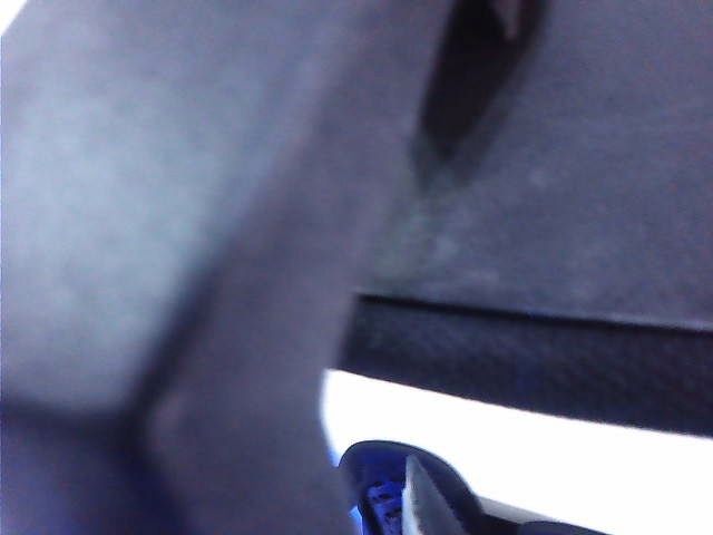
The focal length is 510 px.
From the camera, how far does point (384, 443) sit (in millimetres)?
372
